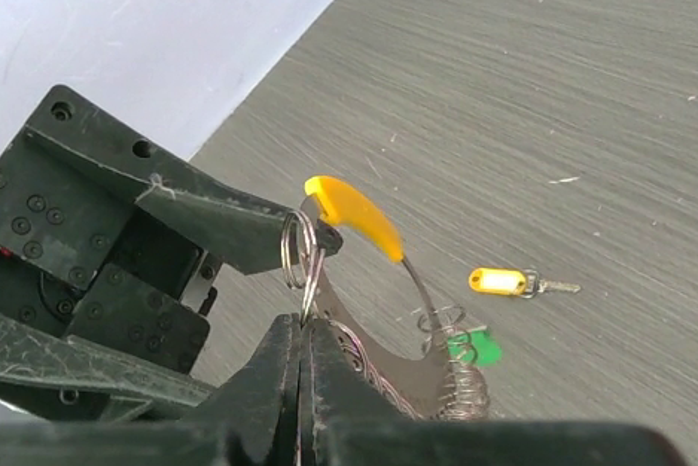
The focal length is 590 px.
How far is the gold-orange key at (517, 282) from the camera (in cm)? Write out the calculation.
Physical size ≈ 8.8 cm
Edge pixels: (469, 278), (578, 288)
Size in pixels = √((578 − 469)² + (288 − 278)²) = 109 px
Depth = focal length × physical size ÷ size in pixels = 590 × 8.8 ÷ 109 = 47.6 cm
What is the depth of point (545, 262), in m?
0.489
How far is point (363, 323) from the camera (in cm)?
54.5
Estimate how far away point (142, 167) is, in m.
0.204
